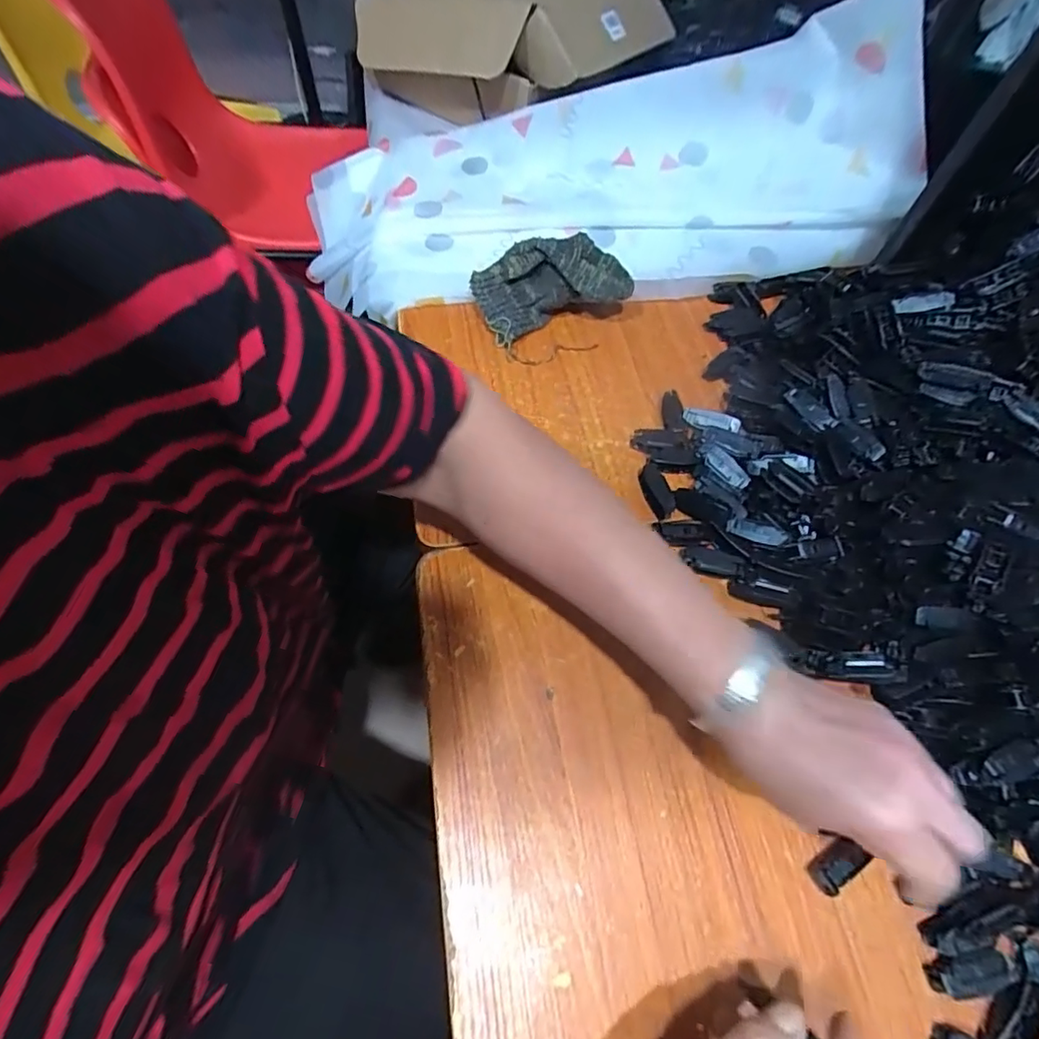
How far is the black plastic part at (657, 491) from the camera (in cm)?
45.9
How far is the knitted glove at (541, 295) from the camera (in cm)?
53.4
